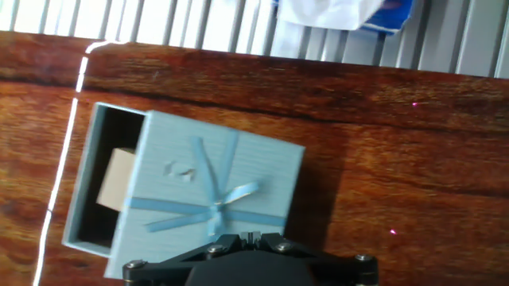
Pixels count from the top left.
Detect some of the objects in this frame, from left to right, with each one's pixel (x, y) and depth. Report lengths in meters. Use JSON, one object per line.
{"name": "beige block", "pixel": [113, 191], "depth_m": 0.358}
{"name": "light blue gift box", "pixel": [192, 183], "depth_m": 0.326}

